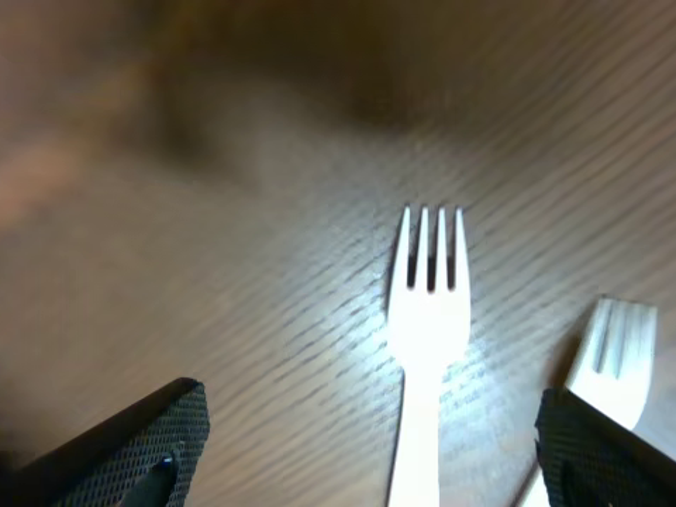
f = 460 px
1. distance from camera to pixel (476, 203) in m? Reply in plain English.
0.136 m, roughly.
2. does pixel (54, 85) exceed 0.09 m in distance from the camera
(Y/N)
Y
3. How far is pixel (79, 458) from where the picture was taken in m? Reply in plain English.
The camera is 0.069 m from pixel (79, 458).
4. Depth to pixel (355, 214), please. Give it in m. Reply in plain English.
The camera is 0.140 m from pixel (355, 214).
5. I need to know if pixel (559, 178) is closer than 0.2 m to the camera. (Y/N)
Y
